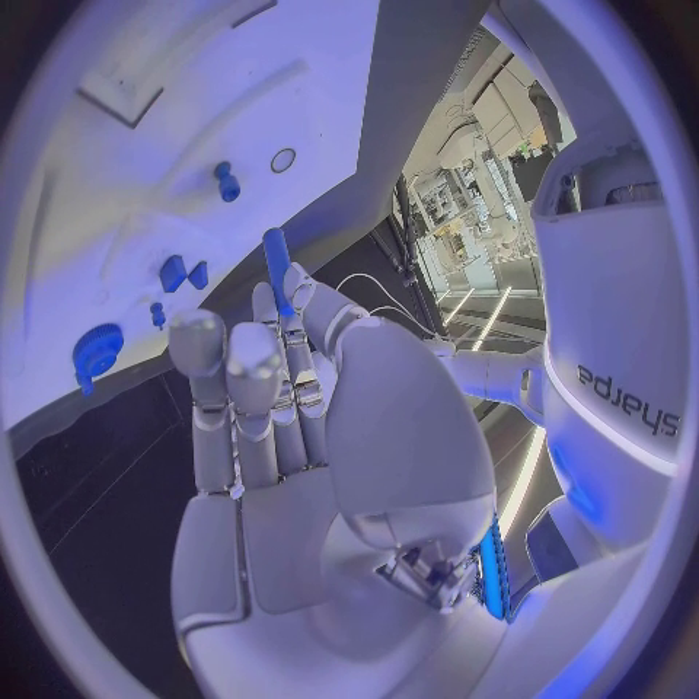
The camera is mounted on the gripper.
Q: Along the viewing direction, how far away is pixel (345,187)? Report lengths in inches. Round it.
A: Around 10 in.
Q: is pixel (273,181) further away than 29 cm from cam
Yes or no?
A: no
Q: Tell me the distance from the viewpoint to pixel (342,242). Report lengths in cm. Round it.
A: I'd estimate 52 cm.
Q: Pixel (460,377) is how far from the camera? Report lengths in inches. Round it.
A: I'd estimate 16 in.
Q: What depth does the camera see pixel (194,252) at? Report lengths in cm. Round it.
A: Approximately 15 cm.
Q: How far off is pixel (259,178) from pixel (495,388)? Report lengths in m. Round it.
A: About 0.48 m apart.
